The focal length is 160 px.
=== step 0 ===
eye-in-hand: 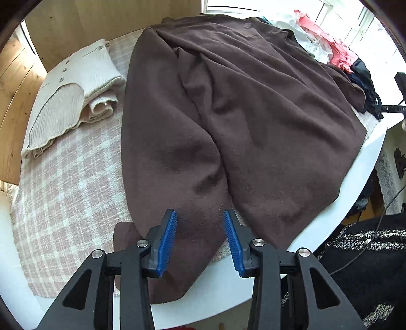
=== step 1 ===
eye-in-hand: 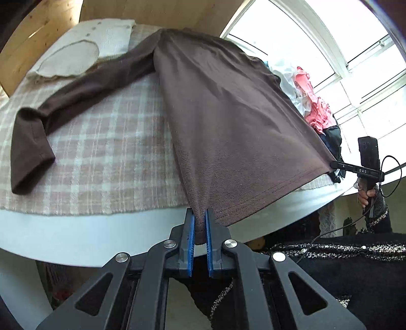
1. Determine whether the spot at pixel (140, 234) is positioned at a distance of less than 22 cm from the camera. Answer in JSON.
{"result": true}
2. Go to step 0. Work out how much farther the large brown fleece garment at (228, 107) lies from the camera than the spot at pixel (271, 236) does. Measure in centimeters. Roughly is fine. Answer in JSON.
{"result_cm": 4}
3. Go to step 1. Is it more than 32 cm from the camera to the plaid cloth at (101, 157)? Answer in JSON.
{"result": false}
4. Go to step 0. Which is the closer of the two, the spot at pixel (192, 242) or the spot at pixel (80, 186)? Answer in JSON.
{"result": "spot at pixel (192, 242)"}
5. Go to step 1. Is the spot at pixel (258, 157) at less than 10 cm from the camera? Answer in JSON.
{"result": false}
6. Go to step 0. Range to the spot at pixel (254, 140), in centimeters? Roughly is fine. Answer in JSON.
{"result_cm": 17}
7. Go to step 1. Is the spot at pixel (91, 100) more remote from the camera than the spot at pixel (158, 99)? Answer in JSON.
{"result": false}
